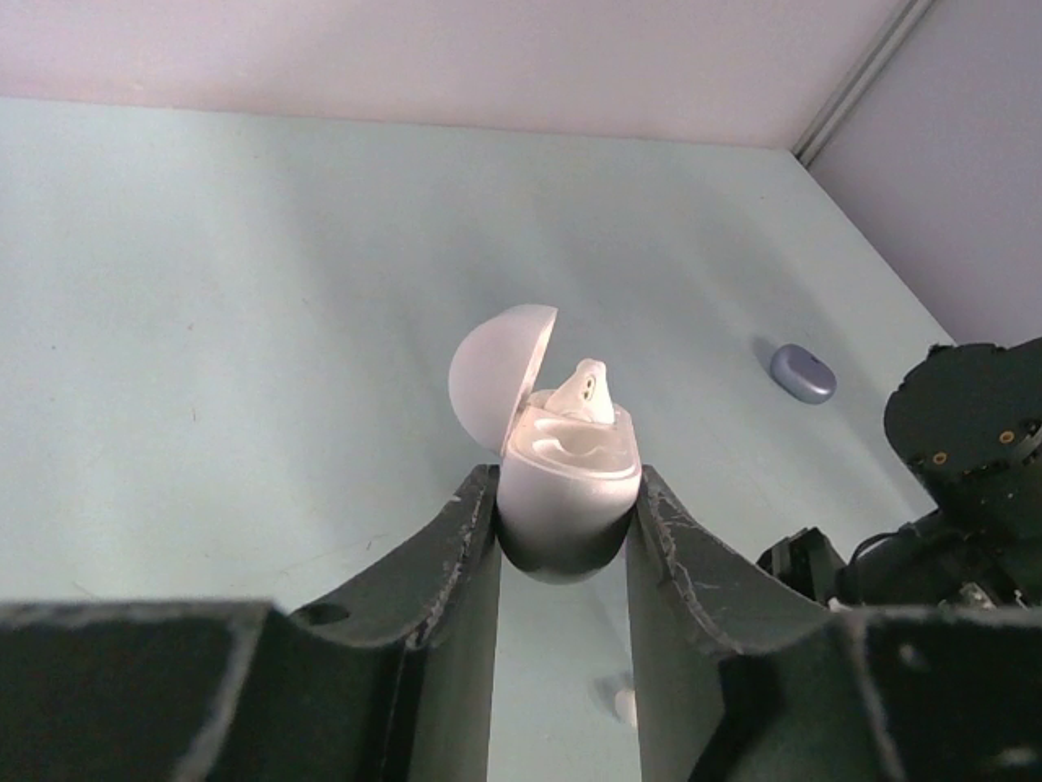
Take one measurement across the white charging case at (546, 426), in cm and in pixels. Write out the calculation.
Physical size ≈ 4.8 cm
Endpoints: (505, 312), (598, 569)
Size in the image = sqrt((598 - 505)^2 + (569 - 312)^2) = 273 px
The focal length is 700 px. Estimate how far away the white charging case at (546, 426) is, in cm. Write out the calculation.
Distance = focal length * physical size / size in the image = 700 * 4.8 / 273 = 12.3 cm
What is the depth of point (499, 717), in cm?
37.2
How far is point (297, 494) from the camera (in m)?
0.401
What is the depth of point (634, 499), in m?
0.121
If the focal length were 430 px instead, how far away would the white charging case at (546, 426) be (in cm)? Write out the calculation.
Distance = focal length * physical size / size in the image = 430 * 4.8 / 273 = 7.6 cm
